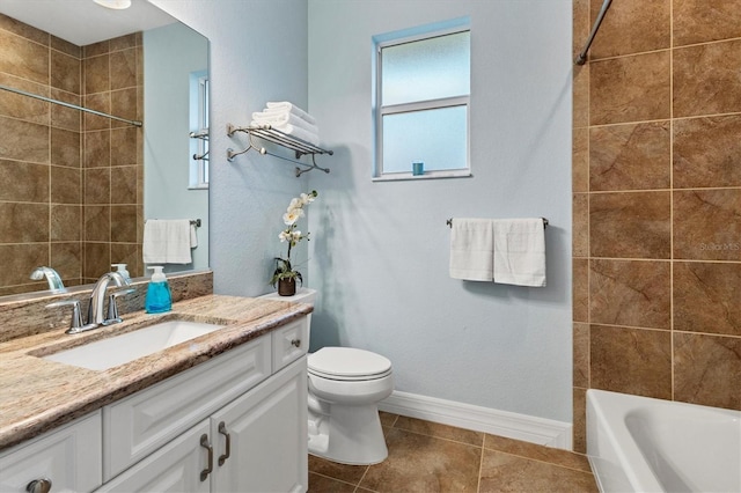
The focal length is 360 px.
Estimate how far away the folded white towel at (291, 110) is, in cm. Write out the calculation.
Edge pixels: (266, 105), (315, 120)
Real size: about 26.4 cm
Apparent size = sqrt((315 - 266)^2 + (120 - 105)^2) = 51 px
Distance from the camera = focal length * real size / apparent size = 360 * 26.4 / 51 = 186.4 cm
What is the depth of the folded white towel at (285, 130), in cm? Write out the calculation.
Edge pixels: (251, 123), (319, 144)
Real size: about 36.6 cm
Apparent size = sqrt((319 - 251)^2 + (144 - 123)^2) = 71 px
Distance from the camera = focal length * real size / apparent size = 360 * 36.6 / 71 = 185.6 cm
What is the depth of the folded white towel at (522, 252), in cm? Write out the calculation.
Edge pixels: (519, 218), (519, 286)
Real size: about 34.4 cm
Apparent size = 286 - 218 = 68 px
Distance from the camera = focal length * real size / apparent size = 360 * 34.4 / 68 = 182.1 cm
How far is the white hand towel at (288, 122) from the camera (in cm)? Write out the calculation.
Edge pixels: (253, 113), (318, 130)
Real size: about 33.6 cm
Apparent size = sqrt((318 - 253)^2 + (130 - 113)^2) = 67 px
Distance from the camera = focal length * real size / apparent size = 360 * 33.6 / 67 = 180.5 cm
